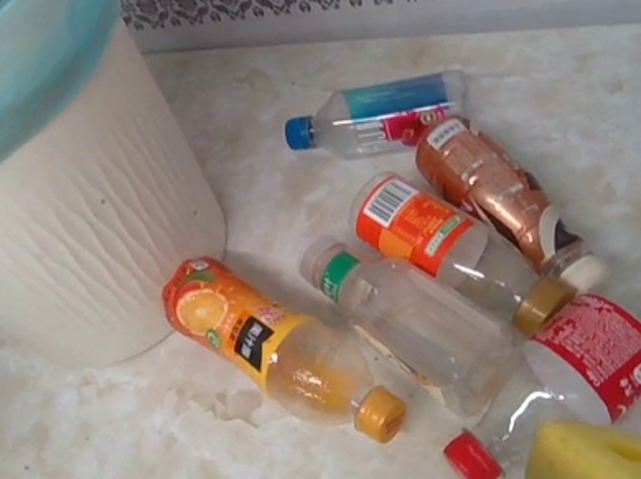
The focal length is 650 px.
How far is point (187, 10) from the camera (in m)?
0.791
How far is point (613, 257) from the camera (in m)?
0.443
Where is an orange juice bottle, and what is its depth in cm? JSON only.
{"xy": [280, 353], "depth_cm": 42.8}
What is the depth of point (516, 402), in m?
0.365
